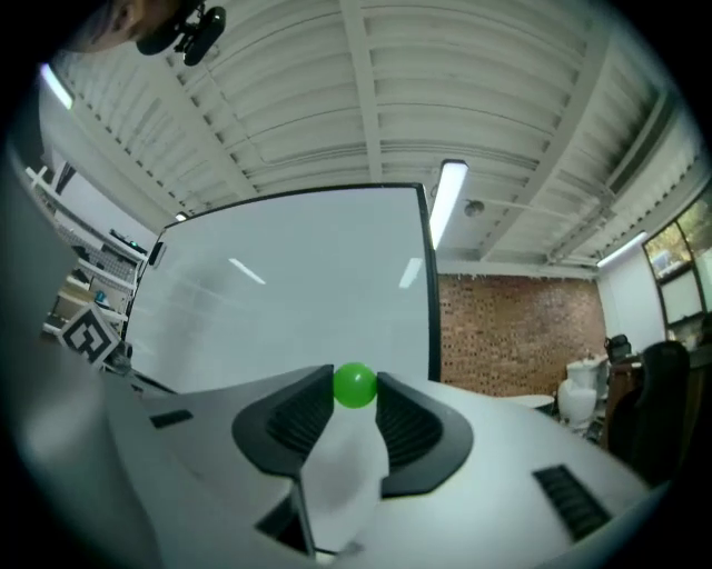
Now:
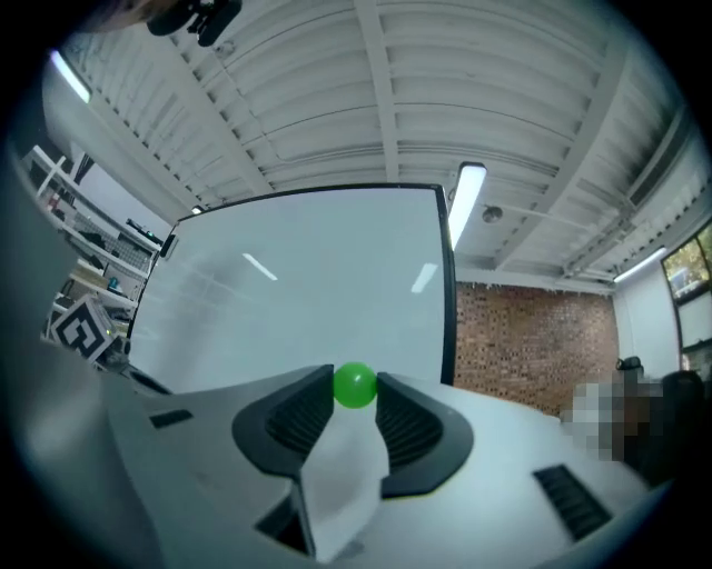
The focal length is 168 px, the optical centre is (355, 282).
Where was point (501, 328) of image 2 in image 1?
[488, 316]
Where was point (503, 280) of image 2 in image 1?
[488, 270]
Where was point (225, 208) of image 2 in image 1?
[210, 213]
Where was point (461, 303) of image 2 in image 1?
[447, 295]
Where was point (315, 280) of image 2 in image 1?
[303, 281]
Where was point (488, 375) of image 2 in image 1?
[479, 360]
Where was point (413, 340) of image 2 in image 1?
[401, 333]
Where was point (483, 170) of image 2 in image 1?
[464, 167]
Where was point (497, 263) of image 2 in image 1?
[481, 255]
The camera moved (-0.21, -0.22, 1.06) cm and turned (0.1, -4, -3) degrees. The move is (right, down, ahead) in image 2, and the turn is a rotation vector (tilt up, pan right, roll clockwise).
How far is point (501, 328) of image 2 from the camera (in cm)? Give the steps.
Same point in image 1: (488, 316)
Lens distortion: too large to triangulate
Depth: about 195.8 cm
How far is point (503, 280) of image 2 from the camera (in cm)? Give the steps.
Same point in image 1: (488, 270)
Lens distortion: too large to triangulate
Depth: about 218.4 cm
